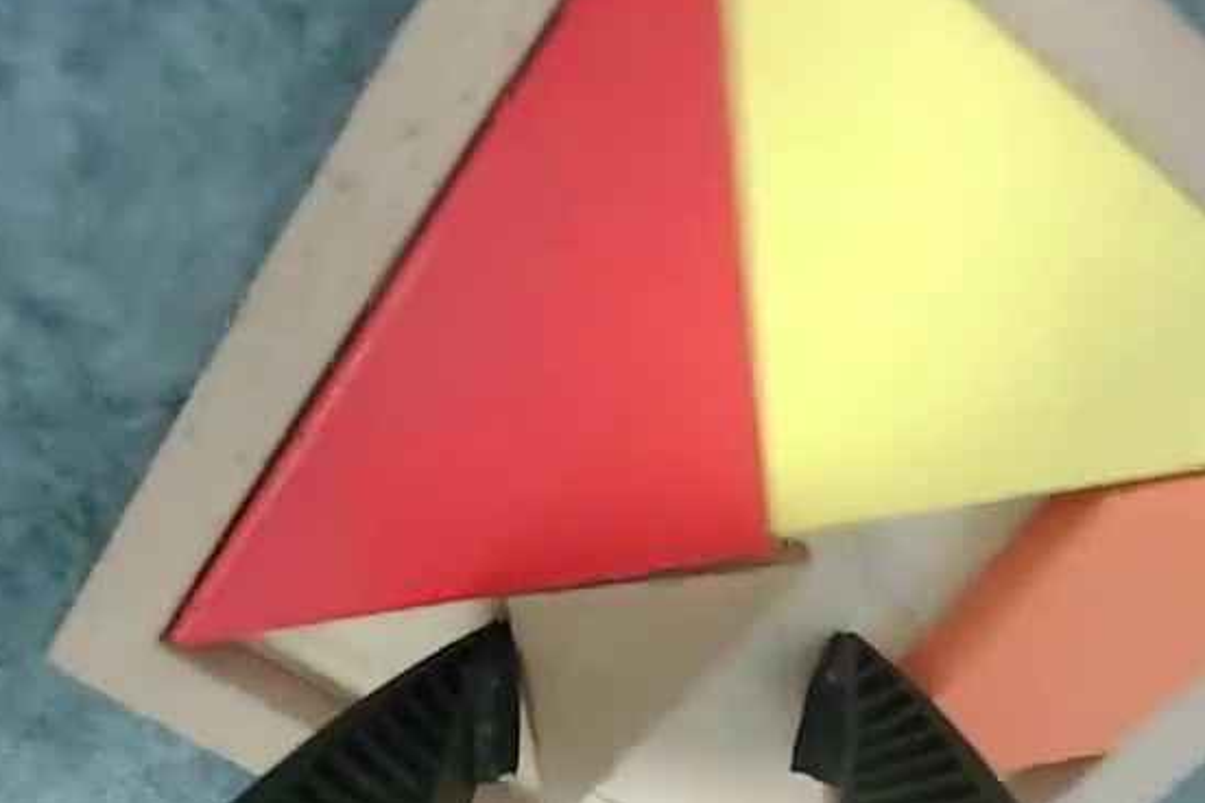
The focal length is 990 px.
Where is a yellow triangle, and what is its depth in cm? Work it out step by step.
Location: (1003, 315)
Endpoints: (745, 256), (1203, 214)
Size in the image = sqrt((1203 - 745)^2 + (256 - 214)^2) = 460 px
Real size: about 4.6 cm
Depth = focal length * real size / size in the image = 990 * 4.6 / 460 = 9.9 cm
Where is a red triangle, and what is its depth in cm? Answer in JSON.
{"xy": [531, 424], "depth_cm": 10.4}
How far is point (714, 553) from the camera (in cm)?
11.1
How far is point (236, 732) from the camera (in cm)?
12.0
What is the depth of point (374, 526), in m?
0.108
